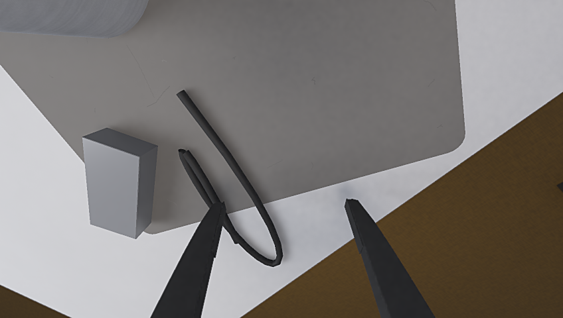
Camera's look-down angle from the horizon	63°
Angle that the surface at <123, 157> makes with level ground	0°
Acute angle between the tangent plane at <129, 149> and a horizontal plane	89°
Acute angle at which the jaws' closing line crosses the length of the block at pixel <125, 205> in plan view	70°
